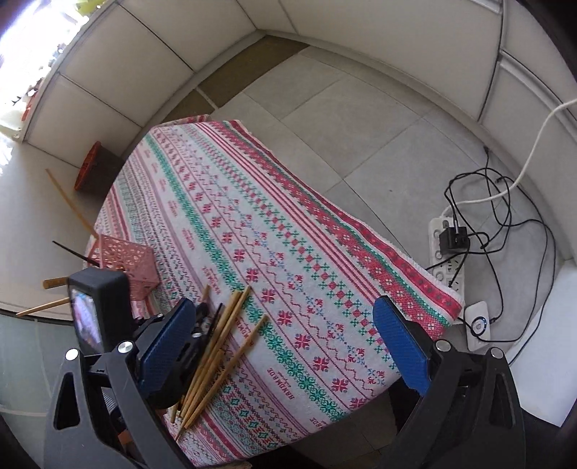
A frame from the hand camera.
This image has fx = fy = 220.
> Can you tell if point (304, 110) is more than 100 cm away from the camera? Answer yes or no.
No
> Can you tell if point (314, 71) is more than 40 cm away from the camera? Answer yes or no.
Yes
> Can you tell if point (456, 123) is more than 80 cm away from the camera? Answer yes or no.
No
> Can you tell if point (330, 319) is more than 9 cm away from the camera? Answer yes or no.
Yes
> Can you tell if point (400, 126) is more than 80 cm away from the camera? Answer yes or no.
No
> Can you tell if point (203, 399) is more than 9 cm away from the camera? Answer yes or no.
Yes
